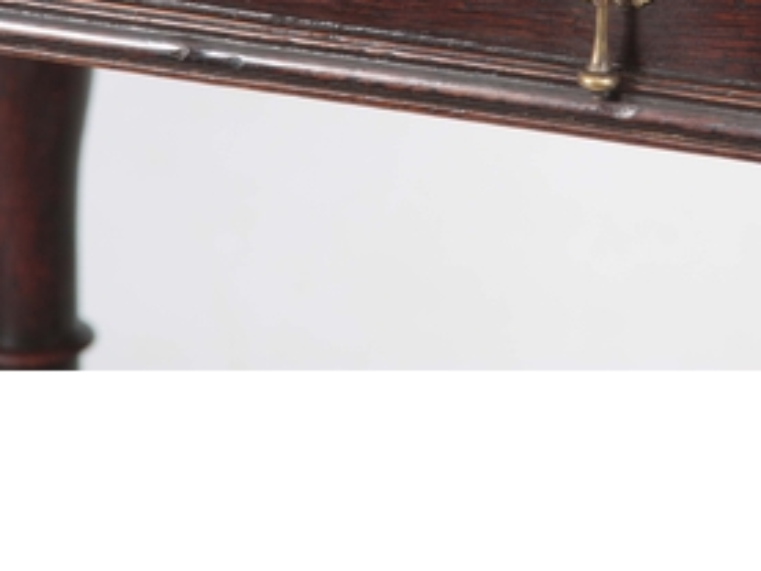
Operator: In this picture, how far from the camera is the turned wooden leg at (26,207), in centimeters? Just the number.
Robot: 184.1
